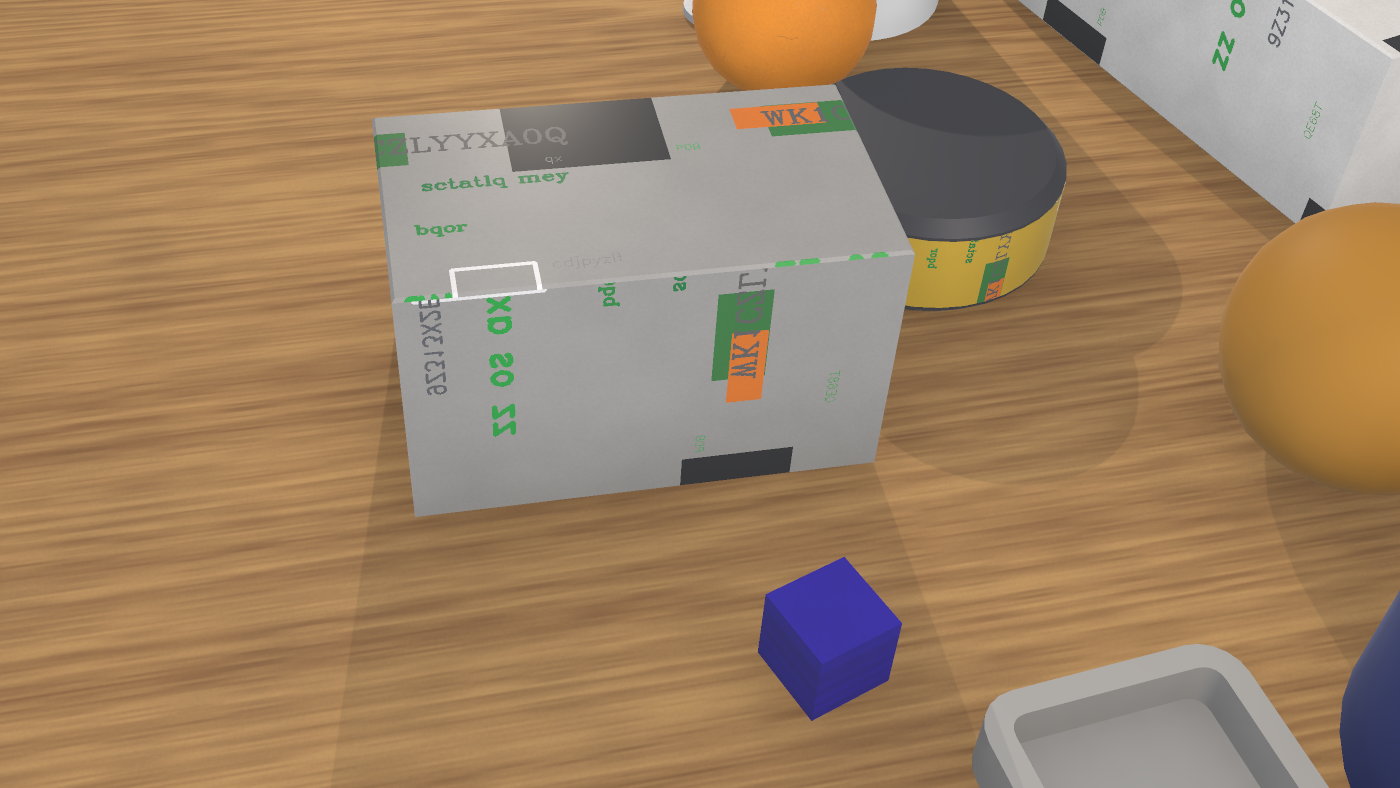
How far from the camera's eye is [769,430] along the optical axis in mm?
406

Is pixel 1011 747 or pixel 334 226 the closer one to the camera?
pixel 1011 747

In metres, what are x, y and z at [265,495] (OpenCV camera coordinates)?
(-0.112, 0.026, 0.405)

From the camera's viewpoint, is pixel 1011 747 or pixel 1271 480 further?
pixel 1271 480

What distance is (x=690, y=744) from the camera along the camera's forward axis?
0.36m

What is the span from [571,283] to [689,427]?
6.0cm

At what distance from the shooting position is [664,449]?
0.40 metres

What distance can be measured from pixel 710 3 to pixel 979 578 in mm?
221

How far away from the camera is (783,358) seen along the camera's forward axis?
1.274ft

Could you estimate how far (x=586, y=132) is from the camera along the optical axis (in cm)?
39.9

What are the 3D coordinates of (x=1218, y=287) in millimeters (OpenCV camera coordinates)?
(160, -33, 486)

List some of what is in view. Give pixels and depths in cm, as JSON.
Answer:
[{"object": "can", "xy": [960, 180], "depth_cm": 45.9}]

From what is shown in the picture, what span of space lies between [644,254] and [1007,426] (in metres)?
0.13

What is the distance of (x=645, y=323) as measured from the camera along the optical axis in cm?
37.0

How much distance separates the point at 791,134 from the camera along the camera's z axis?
403 millimetres

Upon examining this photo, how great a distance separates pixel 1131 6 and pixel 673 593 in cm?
28.8

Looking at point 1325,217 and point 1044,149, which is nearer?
point 1325,217

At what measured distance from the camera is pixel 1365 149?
483 mm
